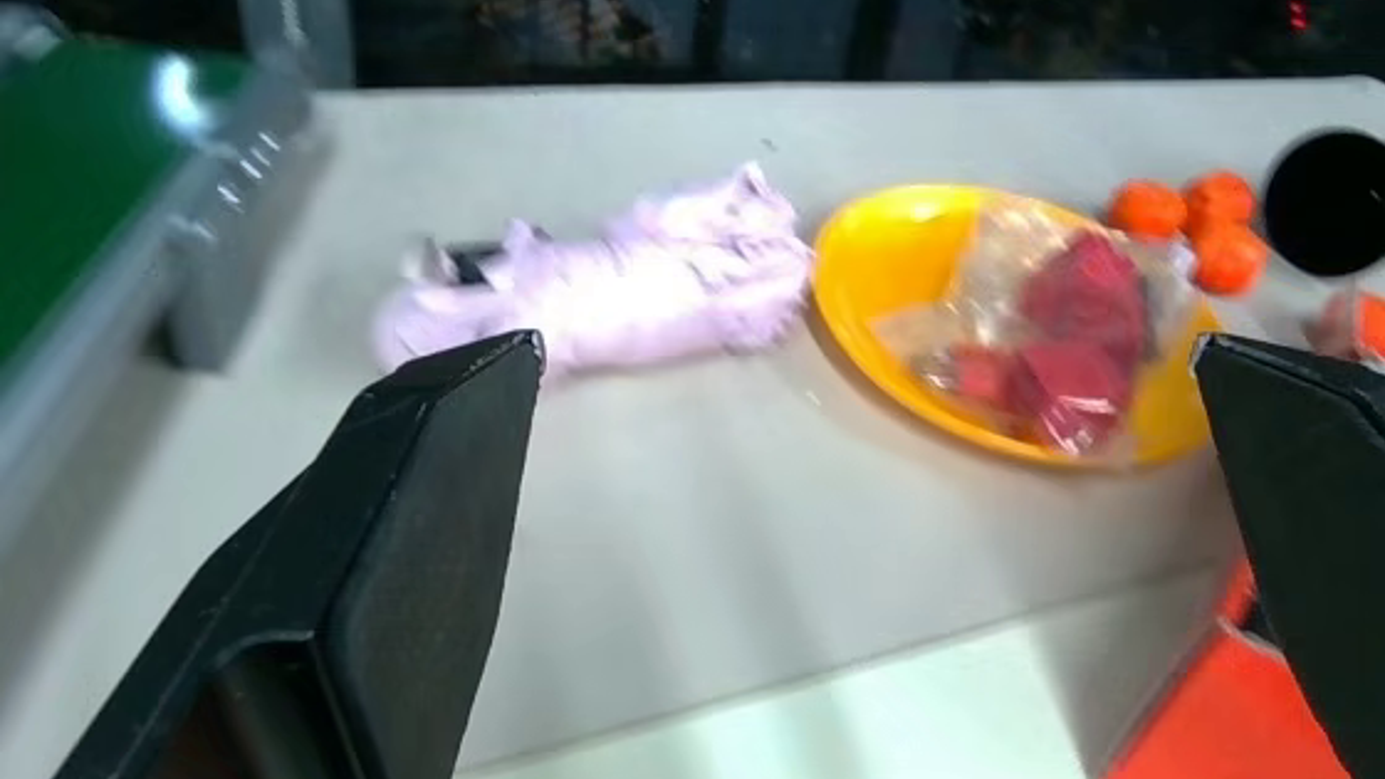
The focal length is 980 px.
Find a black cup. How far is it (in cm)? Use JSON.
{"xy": [1354, 199], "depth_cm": 55.8}
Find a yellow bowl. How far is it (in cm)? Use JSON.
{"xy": [894, 243], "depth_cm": 47.4}
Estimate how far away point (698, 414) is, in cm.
37.9
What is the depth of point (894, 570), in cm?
33.7
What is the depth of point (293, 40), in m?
0.64
